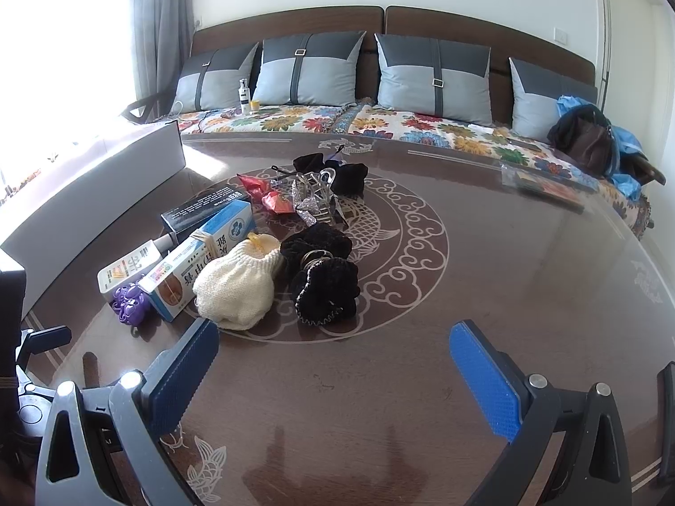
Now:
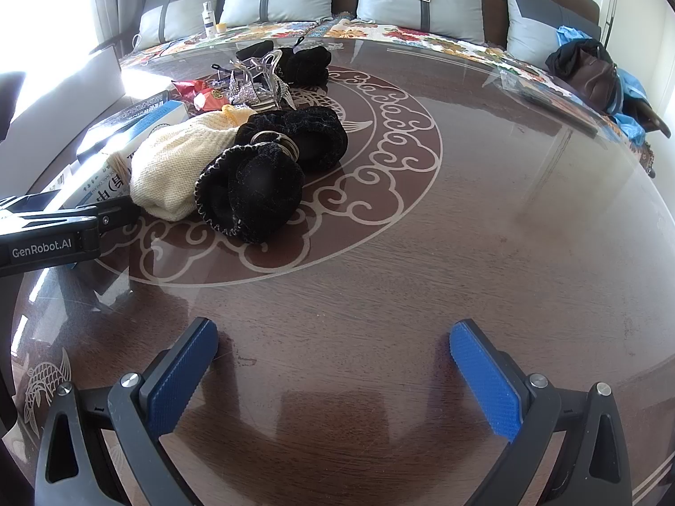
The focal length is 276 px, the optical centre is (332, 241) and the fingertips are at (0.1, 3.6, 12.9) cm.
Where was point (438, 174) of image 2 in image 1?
[445, 271]
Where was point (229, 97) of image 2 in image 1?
[293, 202]
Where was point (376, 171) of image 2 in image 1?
[403, 270]
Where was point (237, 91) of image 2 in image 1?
[301, 200]
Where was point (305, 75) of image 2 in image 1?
[349, 186]
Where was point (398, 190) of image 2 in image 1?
[418, 284]
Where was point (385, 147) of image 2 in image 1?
[409, 252]
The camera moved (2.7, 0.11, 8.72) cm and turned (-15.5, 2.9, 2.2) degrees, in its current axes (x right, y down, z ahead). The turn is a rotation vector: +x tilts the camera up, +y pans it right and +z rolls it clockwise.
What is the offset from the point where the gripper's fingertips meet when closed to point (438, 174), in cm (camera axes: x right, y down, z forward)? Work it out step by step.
In image 1: (445, 271)
Lens distortion: too large to triangulate
Depth by eye: about 17.6 cm
Right of the camera: about 7.3 cm
Down from the camera: about -4.6 cm
From the fingertips = (right, down, depth) - fingertips = (7.3, -4.6, 17.6) - (0.1, 3.6, 12.9) = (7.2, -8.2, 4.7) cm
Would closing now pinch that exact spot? no
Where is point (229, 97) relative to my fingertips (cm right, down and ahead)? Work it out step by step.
In image 1: (293, 202)
Lens distortion: too large to triangulate
Depth by eye: about 21.3 cm
Right of the camera: about -9.4 cm
Down from the camera: about -13.1 cm
From the fingertips = (right, down, depth) - fingertips = (-9.4, -13.1, 21.3) - (0.1, 3.6, 12.9) = (-9.5, -16.7, 8.4) cm
Would closing now pinch that exact spot? no
